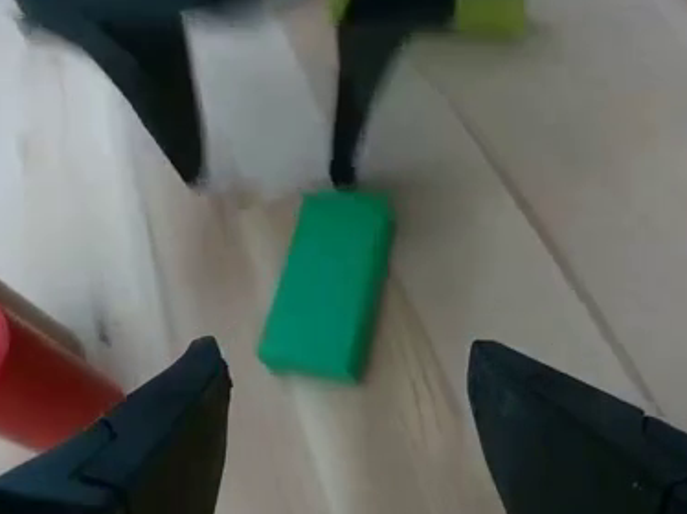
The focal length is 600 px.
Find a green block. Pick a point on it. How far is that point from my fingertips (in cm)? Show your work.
Where the fingertips would meet: at (349, 372), depth ≈ 11.0 cm
Green block: at (318, 327), depth ≈ 17.4 cm
Forward = object depth − fingertip depth = 17.4 − 11.0 = 6.4 cm
Right of the fingertips ≈ -0.3 cm
Down from the fingertips ≈ -0.2 cm
Distance = √(forward² + right² + down²) = √(6.4² + (-0.3)² + (-0.2)²) = 6.4 cm
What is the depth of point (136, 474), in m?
0.061
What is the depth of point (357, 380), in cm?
17.4
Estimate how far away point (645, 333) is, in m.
0.163
